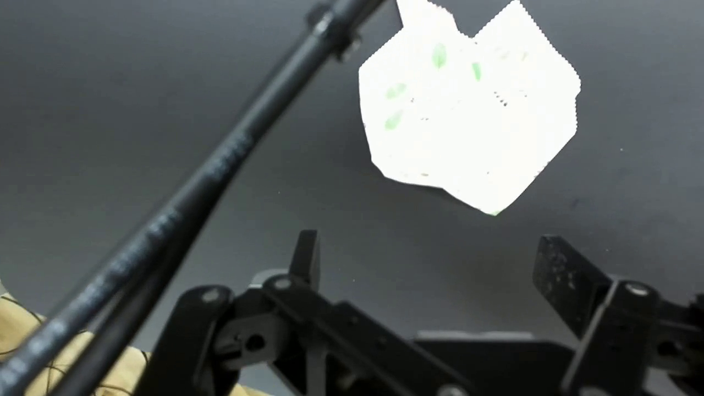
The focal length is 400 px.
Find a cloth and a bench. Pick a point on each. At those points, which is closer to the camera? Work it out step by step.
Cloth: pixel (467, 121), depth: about 32.2 cm
Bench: pixel (137, 104), depth: about 36.2 cm
Comparison: 32.2 < 36.2
Closer: cloth
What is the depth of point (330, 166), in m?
0.36
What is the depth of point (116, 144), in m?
0.38
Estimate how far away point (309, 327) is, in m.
0.09
